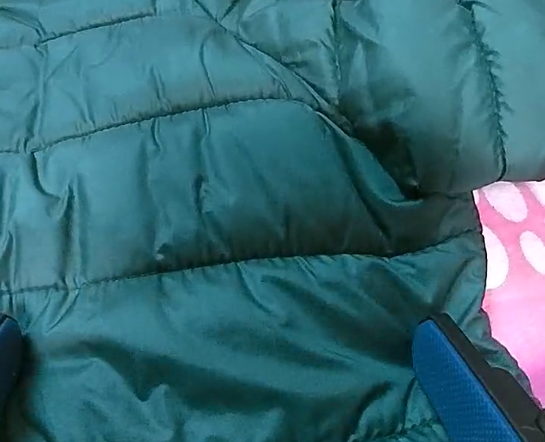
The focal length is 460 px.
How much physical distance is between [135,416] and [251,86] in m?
0.095

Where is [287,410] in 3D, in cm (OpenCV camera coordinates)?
(0.4, 3.9, 9.0)

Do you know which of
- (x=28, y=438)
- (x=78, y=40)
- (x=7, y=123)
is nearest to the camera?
(x=28, y=438)

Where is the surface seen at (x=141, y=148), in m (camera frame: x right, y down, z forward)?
(-0.036, -0.020, 0.125)

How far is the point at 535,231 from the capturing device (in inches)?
5.73

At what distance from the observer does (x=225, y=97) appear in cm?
13.2

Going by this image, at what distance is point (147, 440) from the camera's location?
8.4 centimetres

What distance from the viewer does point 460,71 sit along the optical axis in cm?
11.1

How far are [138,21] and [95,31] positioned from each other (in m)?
0.017

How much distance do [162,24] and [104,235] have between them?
0.085m

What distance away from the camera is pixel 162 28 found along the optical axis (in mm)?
150

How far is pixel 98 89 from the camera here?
13.8 cm

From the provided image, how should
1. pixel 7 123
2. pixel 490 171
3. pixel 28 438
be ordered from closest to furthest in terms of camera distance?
pixel 28 438, pixel 490 171, pixel 7 123

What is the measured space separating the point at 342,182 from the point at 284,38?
5.1cm

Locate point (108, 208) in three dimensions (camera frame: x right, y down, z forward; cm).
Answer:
(-4.2, -0.3, 11.5)

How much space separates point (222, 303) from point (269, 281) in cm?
1.2

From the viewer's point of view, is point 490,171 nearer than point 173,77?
Yes

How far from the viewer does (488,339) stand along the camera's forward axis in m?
0.104

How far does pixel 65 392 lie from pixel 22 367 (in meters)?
0.013

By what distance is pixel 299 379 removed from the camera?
0.308ft

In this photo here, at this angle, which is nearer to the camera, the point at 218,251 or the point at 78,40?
the point at 218,251

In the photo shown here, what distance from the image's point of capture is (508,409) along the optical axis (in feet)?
0.240

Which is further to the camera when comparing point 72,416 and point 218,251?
point 218,251
